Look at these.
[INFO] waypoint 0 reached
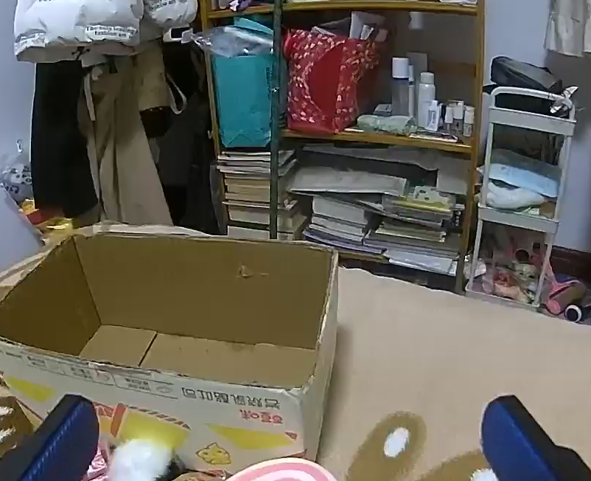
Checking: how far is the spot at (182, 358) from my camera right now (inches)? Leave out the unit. 15.6
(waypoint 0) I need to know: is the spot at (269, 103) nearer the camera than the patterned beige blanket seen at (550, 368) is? no
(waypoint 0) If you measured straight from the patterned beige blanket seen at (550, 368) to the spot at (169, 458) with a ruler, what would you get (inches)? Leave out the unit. 13.4
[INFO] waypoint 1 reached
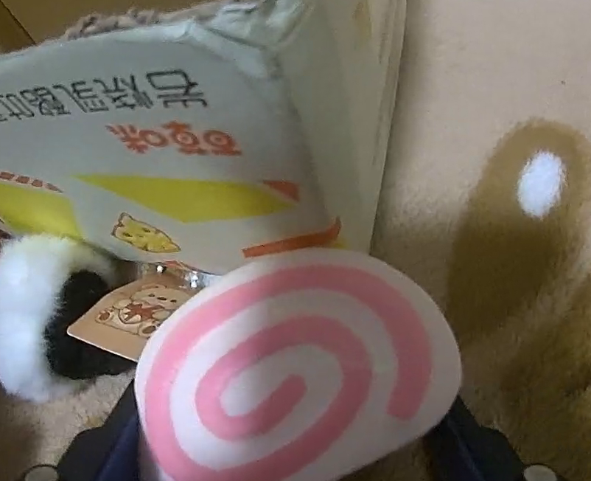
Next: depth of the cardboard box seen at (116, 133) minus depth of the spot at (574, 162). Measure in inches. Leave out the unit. -2.9
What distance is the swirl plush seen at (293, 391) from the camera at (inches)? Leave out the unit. 3.5
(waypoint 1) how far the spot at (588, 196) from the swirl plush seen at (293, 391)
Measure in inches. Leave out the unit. 5.1
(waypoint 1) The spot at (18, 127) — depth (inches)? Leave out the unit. 3.1
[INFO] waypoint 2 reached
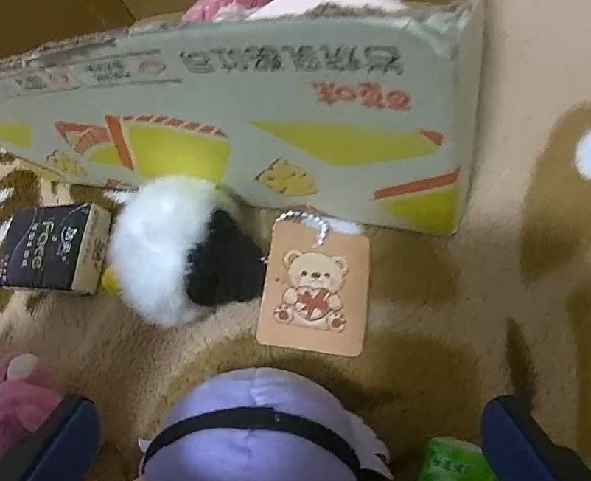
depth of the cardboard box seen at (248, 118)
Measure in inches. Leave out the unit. 5.2
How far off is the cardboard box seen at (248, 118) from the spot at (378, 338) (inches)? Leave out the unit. 3.7
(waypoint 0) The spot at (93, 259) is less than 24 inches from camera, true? yes
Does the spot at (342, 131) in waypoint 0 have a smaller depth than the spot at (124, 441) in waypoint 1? no
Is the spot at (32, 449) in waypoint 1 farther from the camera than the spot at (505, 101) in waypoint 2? no
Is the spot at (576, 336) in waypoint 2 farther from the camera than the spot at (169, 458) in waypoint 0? no
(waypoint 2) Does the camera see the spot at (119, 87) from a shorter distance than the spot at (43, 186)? yes
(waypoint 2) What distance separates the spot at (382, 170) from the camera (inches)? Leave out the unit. 5.5
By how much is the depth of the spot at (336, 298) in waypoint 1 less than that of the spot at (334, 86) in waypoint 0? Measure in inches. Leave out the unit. 37.0
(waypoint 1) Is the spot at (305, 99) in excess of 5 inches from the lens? no
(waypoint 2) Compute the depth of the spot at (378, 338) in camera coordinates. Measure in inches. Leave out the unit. 6.6
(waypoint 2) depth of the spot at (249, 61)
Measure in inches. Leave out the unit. 4.1
